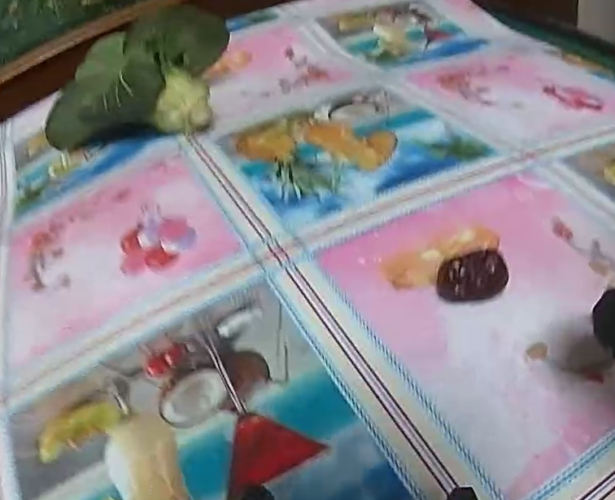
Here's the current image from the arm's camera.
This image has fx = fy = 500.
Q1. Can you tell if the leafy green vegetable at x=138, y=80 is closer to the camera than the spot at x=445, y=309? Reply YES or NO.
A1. NO

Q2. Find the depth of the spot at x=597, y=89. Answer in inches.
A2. about 12.7 inches

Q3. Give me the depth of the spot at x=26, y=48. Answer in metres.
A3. about 0.991 metres

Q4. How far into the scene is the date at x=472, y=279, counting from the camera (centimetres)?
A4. about 17.0 centimetres

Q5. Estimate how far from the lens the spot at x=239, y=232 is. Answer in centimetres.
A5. about 23.2 centimetres

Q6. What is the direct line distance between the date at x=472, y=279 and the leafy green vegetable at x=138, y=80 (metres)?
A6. about 0.256 metres

